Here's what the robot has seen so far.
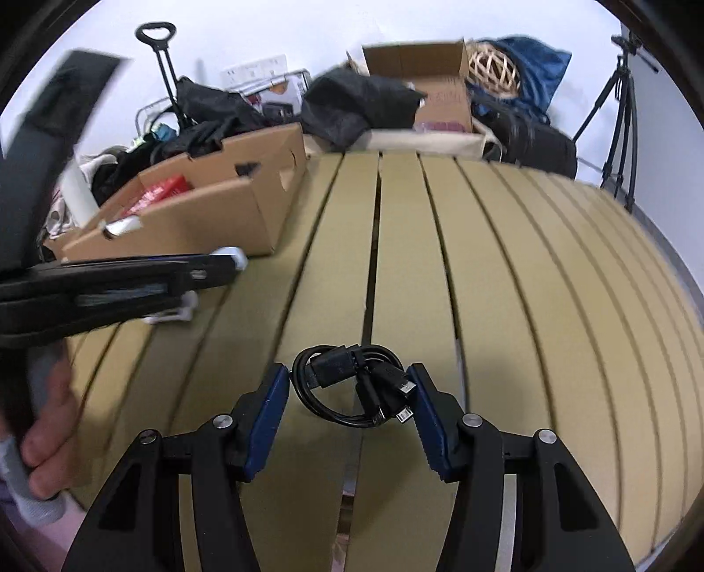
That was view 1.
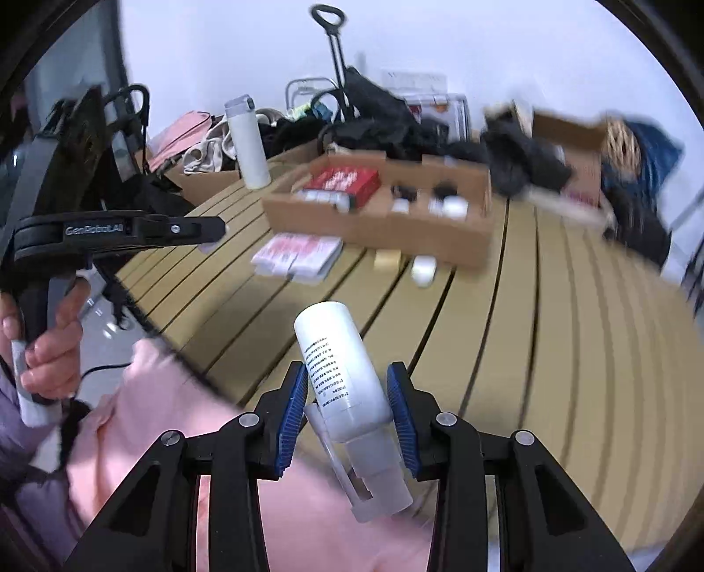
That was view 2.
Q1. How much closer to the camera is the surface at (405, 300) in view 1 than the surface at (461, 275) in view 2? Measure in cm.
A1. 12.8

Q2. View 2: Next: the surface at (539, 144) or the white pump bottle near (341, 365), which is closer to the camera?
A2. white pump bottle near (341, 365)

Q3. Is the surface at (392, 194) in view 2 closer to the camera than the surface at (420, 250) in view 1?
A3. no

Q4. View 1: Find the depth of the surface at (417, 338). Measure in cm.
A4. 16.4

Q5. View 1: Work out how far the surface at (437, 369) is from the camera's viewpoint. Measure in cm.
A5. 14.8

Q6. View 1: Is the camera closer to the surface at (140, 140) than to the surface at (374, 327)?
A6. no

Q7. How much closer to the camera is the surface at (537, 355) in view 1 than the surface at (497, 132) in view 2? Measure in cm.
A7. 26.0

